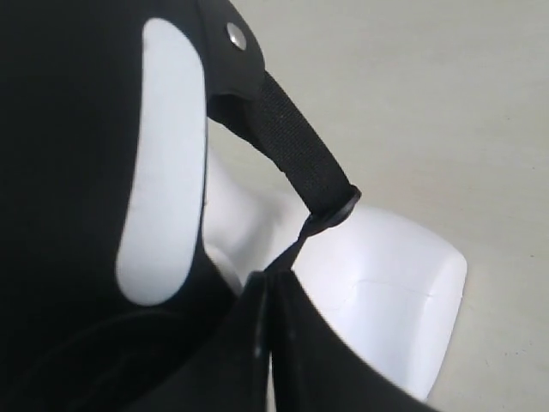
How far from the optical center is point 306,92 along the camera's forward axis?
468 millimetres

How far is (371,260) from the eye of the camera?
0.278 metres

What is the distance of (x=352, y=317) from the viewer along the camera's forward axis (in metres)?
0.272

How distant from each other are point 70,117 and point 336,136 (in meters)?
0.355

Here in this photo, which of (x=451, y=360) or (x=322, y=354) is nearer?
(x=322, y=354)

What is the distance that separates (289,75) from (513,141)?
26.1 cm

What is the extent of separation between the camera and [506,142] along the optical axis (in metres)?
0.312

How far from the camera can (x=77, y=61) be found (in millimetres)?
85

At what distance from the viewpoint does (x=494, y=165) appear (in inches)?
12.34

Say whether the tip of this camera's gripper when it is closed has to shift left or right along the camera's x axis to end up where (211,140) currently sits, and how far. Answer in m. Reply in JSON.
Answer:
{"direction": "left", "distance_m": 0.083}

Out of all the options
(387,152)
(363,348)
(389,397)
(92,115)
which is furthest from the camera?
(387,152)

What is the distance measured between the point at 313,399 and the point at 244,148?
463mm

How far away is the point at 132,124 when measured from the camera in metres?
0.093

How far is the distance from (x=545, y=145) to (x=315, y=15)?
29.7 centimetres

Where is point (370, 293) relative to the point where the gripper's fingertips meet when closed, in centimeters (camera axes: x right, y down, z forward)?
(6.3, 3.7, 15.4)

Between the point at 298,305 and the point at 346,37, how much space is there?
406 mm

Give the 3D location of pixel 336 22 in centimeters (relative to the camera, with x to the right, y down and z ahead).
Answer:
(6.9, -18.0, 46.6)

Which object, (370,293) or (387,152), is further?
(387,152)

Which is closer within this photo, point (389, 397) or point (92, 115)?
point (389, 397)

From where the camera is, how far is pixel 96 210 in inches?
3.41

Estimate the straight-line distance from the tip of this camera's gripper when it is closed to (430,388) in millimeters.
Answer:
225

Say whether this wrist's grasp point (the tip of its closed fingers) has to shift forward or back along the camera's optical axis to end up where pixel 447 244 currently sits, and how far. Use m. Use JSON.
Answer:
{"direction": "forward", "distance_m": 0.167}

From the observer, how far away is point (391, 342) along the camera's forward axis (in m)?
0.270

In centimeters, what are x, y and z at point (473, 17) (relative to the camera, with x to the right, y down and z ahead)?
(16.8, -14.2, 35.8)

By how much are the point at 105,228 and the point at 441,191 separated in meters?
0.298

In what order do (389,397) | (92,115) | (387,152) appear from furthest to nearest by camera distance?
(387,152), (92,115), (389,397)

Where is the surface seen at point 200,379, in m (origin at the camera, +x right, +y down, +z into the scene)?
(-0.012, 0.031, 0.068)
